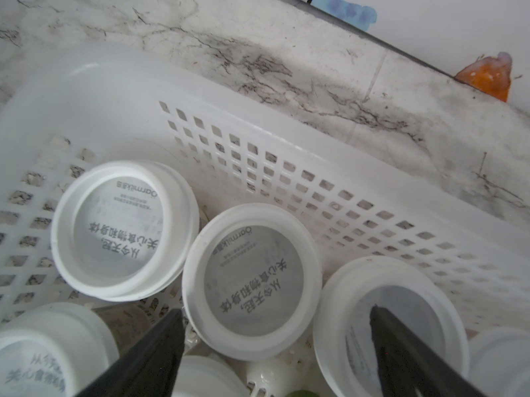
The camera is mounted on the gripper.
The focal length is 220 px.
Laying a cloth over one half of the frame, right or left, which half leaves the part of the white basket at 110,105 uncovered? right
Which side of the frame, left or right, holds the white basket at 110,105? left
